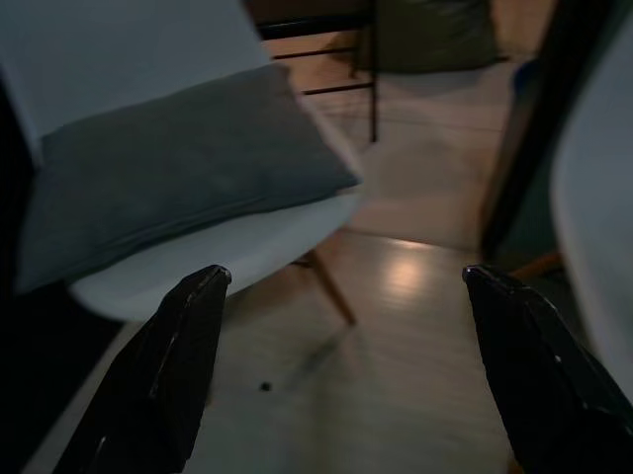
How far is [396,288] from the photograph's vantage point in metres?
0.99

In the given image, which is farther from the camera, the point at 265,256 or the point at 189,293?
the point at 265,256

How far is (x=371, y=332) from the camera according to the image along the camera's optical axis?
3.032 feet

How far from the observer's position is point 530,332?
0.255ft

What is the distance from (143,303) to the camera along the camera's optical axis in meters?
0.50

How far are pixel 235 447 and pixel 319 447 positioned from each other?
0.17 m

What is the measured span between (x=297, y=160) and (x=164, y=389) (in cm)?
47.4

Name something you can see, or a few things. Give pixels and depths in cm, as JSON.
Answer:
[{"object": "pillow", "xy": [179, 163], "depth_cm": 51.1}]

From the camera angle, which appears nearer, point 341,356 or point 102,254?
point 102,254

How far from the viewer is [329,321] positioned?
0.95 m

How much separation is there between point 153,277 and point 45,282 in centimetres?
11.9

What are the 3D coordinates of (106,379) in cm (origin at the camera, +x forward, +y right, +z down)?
(7.0, -3.7, 2.5)

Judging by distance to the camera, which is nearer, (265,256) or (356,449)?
(265,256)

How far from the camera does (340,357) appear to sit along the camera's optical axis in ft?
2.91

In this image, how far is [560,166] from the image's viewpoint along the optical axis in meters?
0.52

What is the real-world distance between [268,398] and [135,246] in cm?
47.9

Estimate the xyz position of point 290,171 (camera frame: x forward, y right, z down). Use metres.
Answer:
(0.519, -0.037, -0.085)

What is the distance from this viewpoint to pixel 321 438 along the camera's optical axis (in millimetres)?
801
